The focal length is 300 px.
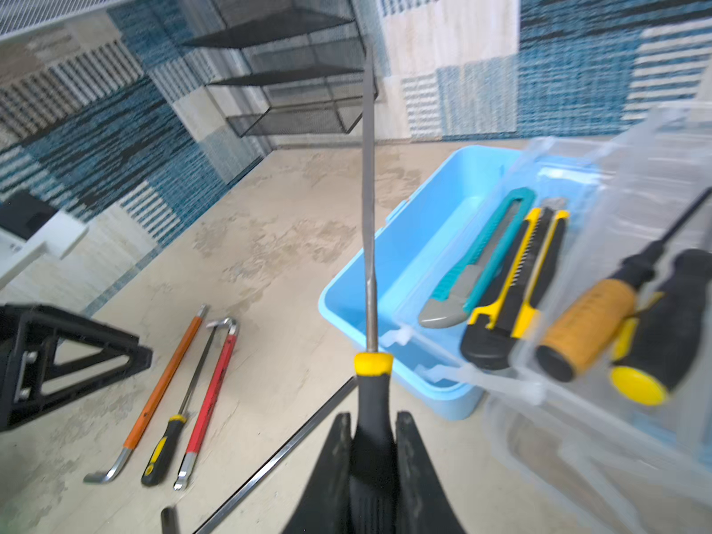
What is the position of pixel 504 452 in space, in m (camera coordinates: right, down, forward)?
(0.111, 0.129, 0.219)

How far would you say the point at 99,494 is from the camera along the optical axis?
324 millimetres

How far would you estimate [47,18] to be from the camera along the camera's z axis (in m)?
0.510

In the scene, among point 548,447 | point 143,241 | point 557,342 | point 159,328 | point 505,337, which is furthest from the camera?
point 143,241

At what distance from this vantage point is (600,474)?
7.53 inches

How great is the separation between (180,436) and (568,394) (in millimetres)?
368

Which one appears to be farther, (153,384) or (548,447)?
(153,384)

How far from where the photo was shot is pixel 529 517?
0.193 m

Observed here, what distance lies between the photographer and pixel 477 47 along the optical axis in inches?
17.65

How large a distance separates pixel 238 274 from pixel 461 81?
473 mm

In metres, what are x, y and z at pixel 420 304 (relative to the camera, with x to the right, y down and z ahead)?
(0.048, 0.026, 0.222)

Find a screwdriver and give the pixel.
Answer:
[369,259]

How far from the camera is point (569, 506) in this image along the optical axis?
0.618 feet

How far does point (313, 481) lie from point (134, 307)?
59.5cm

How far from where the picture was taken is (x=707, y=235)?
0.148 metres

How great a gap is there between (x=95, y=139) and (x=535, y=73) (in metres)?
0.773

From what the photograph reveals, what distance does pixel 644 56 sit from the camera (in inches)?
14.08

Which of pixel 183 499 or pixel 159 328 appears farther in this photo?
pixel 159 328
